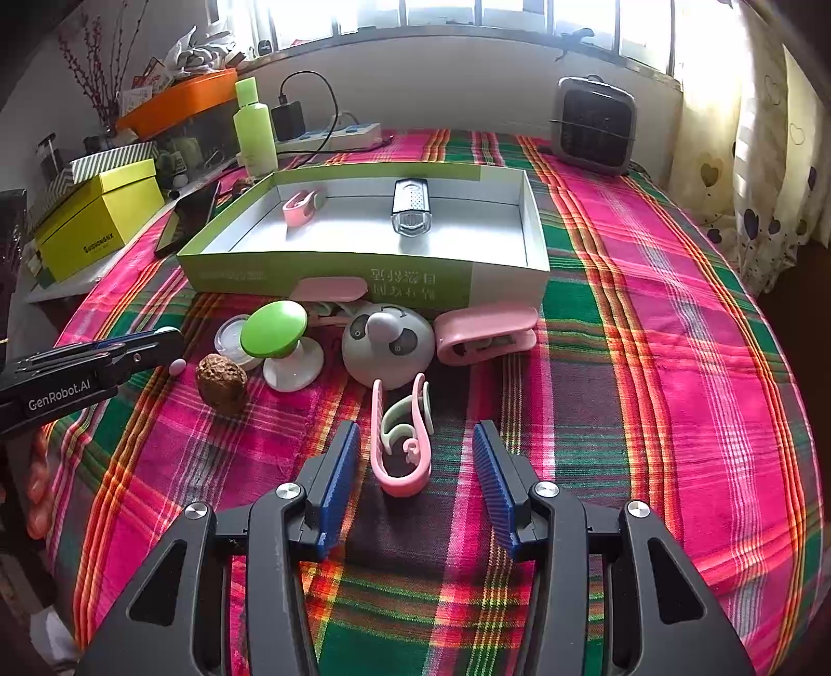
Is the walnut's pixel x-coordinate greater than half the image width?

no

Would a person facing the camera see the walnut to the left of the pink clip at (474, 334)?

no

